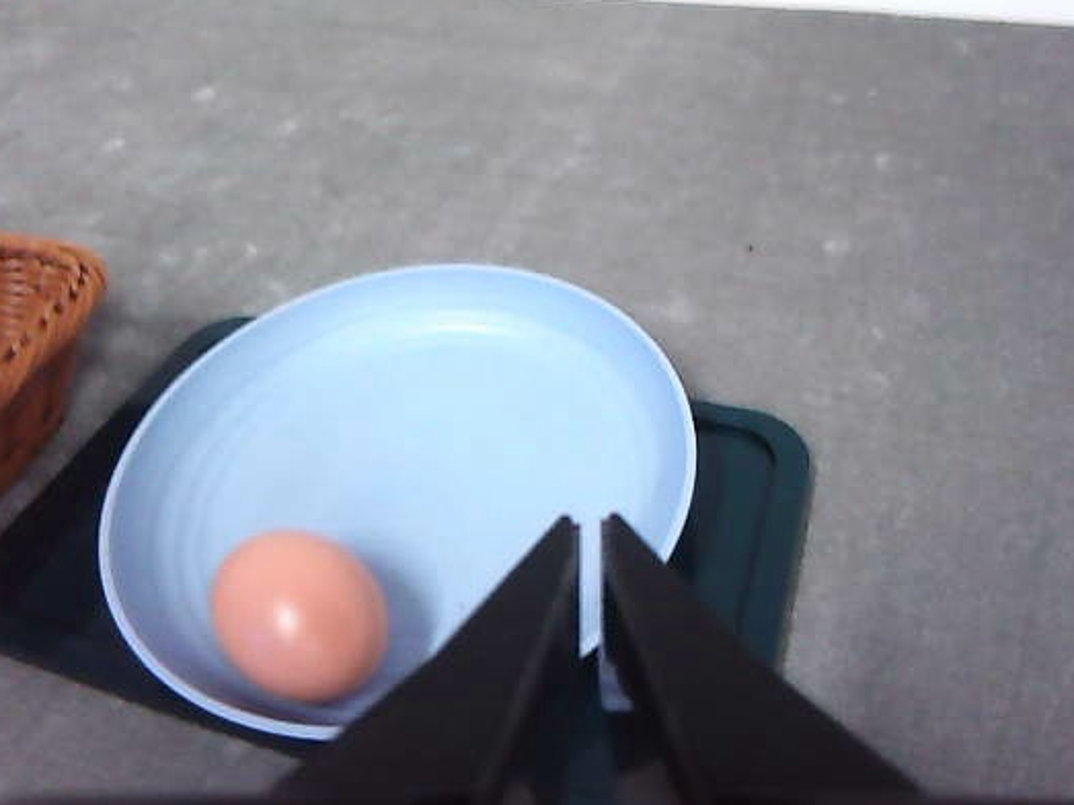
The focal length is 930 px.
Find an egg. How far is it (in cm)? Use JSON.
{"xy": [302, 625], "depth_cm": 25.9}
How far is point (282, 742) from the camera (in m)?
0.271
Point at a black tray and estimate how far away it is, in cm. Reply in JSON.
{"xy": [31, 594], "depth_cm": 31.5}
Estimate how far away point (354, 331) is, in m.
0.383
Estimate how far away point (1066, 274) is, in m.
0.421
